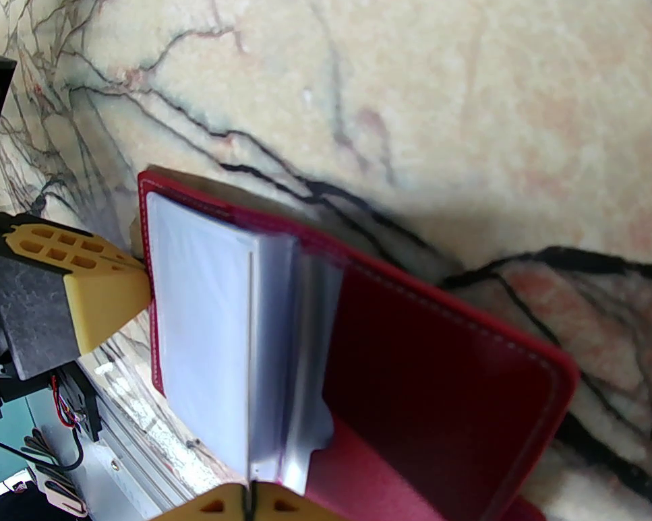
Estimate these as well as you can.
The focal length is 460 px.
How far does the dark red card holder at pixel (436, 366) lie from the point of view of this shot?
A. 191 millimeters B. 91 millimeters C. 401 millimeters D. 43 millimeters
B.

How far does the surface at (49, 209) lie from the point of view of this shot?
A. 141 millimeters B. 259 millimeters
B.

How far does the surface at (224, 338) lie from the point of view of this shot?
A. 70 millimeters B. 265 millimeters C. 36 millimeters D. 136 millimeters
D.

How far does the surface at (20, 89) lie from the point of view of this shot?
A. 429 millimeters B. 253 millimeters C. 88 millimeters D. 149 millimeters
B.

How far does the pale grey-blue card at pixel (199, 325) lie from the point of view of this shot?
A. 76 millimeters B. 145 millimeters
B.

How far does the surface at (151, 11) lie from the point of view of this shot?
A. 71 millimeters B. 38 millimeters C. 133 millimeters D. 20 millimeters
C.

